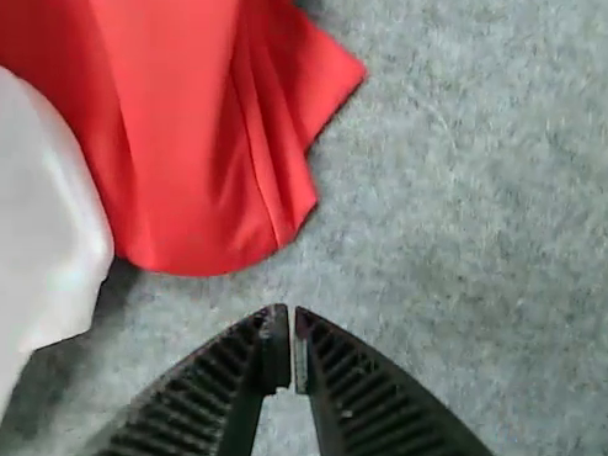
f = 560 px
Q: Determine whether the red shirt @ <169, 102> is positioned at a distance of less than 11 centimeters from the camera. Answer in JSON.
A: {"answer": false}
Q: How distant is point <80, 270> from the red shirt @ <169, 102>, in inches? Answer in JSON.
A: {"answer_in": 3.0}
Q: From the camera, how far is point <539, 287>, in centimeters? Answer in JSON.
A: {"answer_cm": 21.0}
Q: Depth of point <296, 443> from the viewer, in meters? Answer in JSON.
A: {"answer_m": 0.211}
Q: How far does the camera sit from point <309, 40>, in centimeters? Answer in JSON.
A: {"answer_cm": 21.9}
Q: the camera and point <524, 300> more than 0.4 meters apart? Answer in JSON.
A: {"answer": false}
